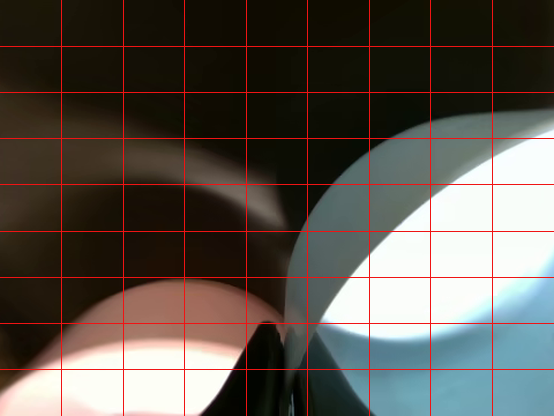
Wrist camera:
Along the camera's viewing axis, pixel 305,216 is 13.8 centimetres out.
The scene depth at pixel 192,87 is 11.6 centimetres.
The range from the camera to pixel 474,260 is 11.9 centimetres.
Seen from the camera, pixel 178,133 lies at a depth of 12.1 centimetres.
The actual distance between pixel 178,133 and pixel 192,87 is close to 1.5 centimetres.
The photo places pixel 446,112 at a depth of 12.5 centimetres.
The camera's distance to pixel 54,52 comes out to 10.9 centimetres.
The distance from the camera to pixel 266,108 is 12.0 centimetres.
